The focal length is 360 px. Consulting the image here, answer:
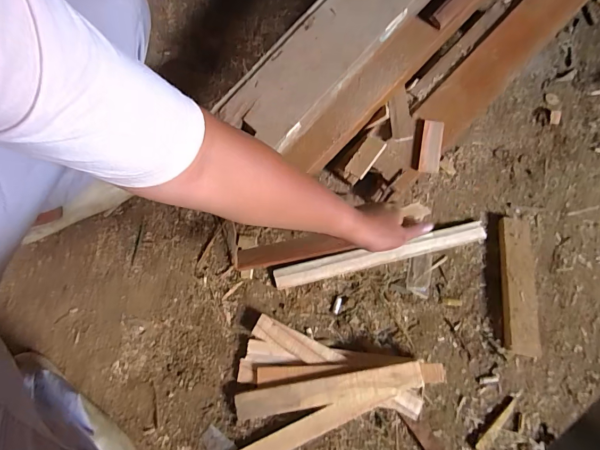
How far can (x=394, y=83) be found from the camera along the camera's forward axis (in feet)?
2.256

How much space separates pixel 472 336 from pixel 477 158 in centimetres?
36.8

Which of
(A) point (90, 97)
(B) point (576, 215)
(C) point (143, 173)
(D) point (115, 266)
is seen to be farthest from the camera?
(B) point (576, 215)

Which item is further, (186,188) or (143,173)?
(186,188)

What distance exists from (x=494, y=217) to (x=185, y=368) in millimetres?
645

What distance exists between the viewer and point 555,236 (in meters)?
0.726

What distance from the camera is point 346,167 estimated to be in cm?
70.7

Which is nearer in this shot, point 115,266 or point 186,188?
point 186,188

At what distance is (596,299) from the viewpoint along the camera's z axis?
0.683 meters

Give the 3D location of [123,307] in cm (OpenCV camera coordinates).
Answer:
(-31.2, 14.4, 62.9)

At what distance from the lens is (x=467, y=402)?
60.5 centimetres

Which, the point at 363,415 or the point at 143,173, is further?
the point at 363,415

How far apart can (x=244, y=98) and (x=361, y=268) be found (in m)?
0.363

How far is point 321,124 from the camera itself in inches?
26.34

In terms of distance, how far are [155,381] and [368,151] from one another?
21.86 inches

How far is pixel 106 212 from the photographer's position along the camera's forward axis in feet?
2.251

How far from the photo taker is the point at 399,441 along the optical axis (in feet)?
1.914

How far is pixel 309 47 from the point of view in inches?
23.55

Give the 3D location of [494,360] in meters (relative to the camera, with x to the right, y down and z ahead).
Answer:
(0.330, 0.230, 0.631)

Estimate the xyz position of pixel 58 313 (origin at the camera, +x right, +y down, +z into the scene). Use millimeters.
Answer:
(-419, 152, 616)

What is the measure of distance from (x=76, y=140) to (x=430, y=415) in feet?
2.045

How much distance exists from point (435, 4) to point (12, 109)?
70.3 centimetres

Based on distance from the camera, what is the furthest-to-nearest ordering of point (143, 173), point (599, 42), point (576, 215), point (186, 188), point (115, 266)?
point (599, 42), point (576, 215), point (115, 266), point (186, 188), point (143, 173)
